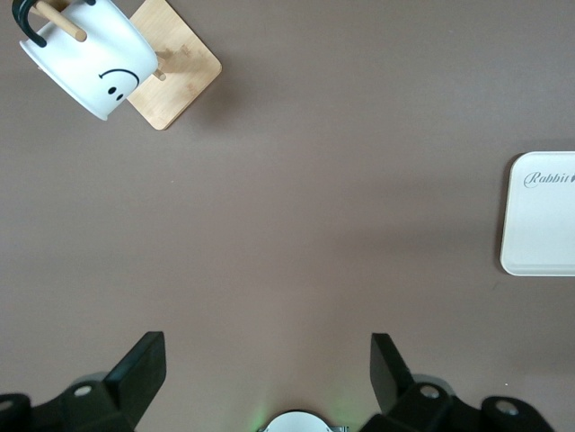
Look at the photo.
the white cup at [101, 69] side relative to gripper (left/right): left
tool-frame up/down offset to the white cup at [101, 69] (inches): 7.5 up
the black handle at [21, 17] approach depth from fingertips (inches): 5.9
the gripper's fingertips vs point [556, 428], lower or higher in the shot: higher
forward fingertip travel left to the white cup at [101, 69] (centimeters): 18.3
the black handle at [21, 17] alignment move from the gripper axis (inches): 8.6 to the left, then 8.7 up
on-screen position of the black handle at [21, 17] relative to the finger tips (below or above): above
